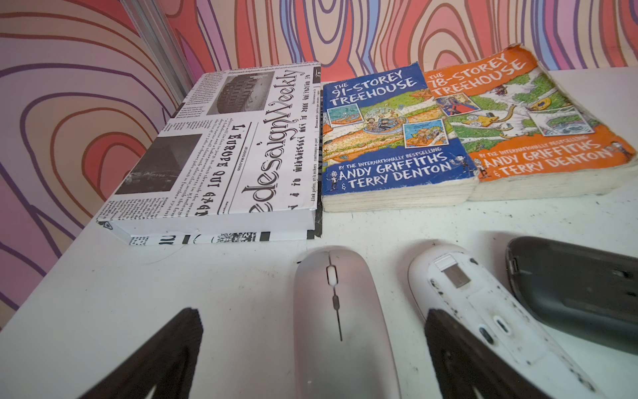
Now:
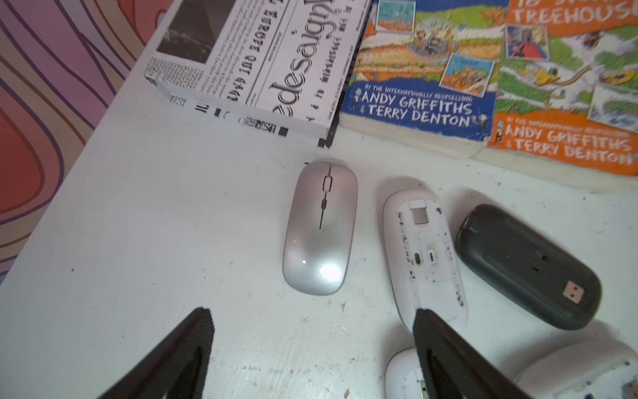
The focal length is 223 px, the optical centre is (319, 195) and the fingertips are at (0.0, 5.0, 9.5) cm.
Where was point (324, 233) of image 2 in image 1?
[349, 346]
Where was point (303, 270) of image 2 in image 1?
out of view
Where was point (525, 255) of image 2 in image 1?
[606, 280]
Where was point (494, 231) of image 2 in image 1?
[549, 263]
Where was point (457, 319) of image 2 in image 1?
out of view
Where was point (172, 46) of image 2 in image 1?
[133, 185]
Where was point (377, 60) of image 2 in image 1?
[342, 146]
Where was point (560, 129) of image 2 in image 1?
[529, 149]
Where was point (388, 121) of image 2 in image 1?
[373, 188]
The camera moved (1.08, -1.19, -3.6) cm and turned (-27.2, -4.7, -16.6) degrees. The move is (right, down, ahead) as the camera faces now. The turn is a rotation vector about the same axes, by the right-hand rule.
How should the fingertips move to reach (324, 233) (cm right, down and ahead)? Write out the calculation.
Match in image 1: (349, 346)
Lens distortion: small, but non-square pixels can throw off triangulation
Estimated depth ≈ 19.0 cm
Right of the camera ≈ 0.4 cm
Down from the camera ≈ 3.0 cm
Offset = (right, down, depth) - fingertips = (0.4, 3.0, 19.0) - (0.0, 5.0, 9.5) = (0.4, -2.0, 9.5) cm
Between the fingers? no
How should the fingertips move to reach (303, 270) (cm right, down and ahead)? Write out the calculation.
Match in image 1: out of view, so can't triangulate
Estimated depth ≈ 18.8 cm
Right of the camera ≈ -1.3 cm
Down from the camera ≈ 5.9 cm
Offset = (right, down, depth) - fingertips = (-1.3, 5.9, 18.8) - (0.0, 5.0, 9.5) = (-1.3, 0.9, 9.3) cm
Between the fingers? no
